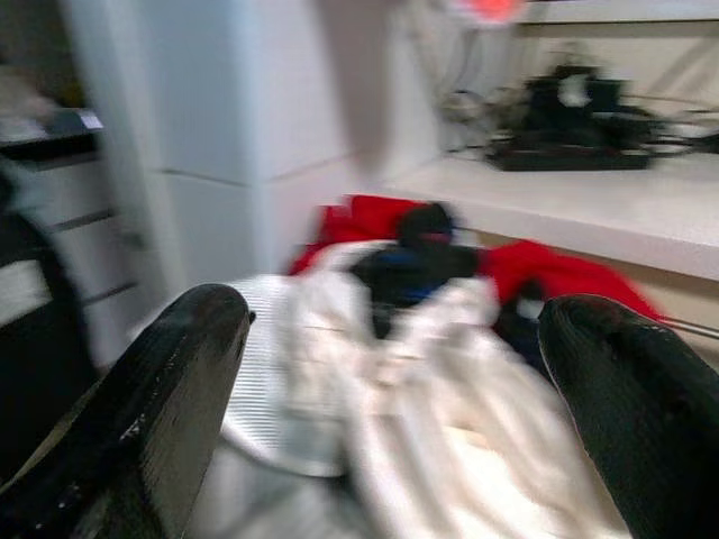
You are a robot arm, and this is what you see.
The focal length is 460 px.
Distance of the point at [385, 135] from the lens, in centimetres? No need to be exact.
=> 50 cm
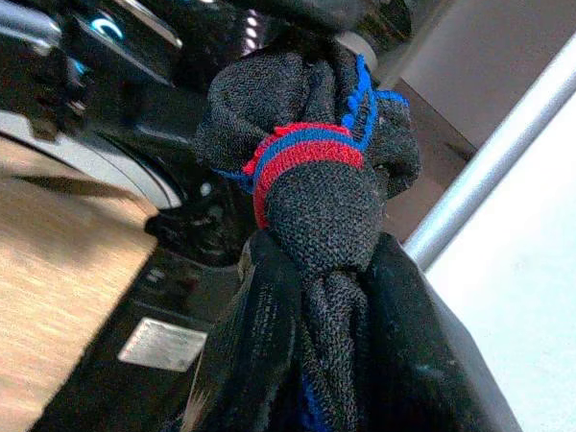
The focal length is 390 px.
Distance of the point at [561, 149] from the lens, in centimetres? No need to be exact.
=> 27 cm
